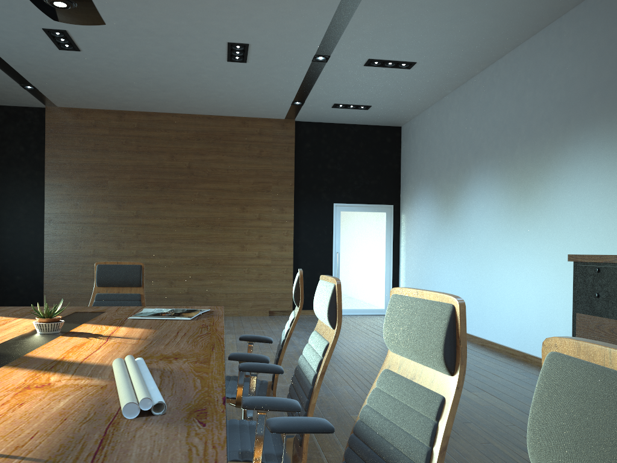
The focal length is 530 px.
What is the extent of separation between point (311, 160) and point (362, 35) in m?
4.21

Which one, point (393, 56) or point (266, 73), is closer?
point (393, 56)

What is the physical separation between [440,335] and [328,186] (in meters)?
9.06

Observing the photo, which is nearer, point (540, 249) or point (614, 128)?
point (614, 128)

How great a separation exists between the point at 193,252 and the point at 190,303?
933 mm

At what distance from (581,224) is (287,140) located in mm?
6039

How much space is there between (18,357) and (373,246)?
874 cm

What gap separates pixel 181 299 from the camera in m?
9.79

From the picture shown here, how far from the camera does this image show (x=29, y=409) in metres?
1.43

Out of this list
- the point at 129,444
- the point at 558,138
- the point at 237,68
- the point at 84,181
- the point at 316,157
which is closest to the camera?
the point at 129,444

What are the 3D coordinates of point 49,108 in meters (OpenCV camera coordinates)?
(-4.55, -2.60, 9.39)

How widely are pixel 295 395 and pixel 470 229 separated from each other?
5800 millimetres

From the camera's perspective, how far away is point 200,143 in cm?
982

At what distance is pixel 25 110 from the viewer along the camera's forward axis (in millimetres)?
9420

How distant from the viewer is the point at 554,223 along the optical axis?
5.65 meters

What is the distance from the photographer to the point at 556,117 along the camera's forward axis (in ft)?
18.5

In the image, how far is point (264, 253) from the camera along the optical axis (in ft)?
32.9

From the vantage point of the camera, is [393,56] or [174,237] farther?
[174,237]

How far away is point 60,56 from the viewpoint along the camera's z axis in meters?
6.95

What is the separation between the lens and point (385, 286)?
34.5ft

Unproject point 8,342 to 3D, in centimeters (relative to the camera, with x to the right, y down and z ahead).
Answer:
(-137, 39, 243)

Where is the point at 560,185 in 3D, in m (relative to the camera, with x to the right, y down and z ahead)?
(2.62, -0.74, 5.55)

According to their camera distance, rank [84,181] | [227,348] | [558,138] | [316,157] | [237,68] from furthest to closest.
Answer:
[316,157] → [84,181] → [237,68] → [227,348] → [558,138]
